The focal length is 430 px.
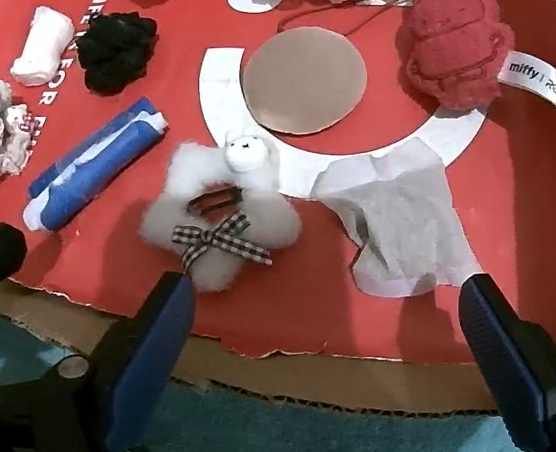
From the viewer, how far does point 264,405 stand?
0.489 feet

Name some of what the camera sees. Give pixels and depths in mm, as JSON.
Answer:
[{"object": "crumpled white cloth", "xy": [400, 221], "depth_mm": 138}]

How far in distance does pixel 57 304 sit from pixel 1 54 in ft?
0.60

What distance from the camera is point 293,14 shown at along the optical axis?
20.0cm

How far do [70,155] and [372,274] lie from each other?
0.14 m

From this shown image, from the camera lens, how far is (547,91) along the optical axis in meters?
0.12

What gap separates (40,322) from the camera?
135 millimetres

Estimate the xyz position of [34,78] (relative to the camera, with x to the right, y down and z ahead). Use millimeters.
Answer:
(-148, -81, 218)

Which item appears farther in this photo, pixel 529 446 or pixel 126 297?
pixel 126 297

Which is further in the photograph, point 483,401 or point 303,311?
point 303,311

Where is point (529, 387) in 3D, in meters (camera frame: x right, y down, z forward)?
(0.046, 0.032, 0.067)

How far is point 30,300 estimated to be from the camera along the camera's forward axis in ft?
0.50

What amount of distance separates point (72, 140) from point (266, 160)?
0.374 feet

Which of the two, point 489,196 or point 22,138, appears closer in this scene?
point 489,196

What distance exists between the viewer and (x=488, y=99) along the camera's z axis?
0.473ft

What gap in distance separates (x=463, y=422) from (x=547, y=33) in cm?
16.0

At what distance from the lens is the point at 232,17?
0.21m

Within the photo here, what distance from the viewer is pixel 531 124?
14.9 centimetres
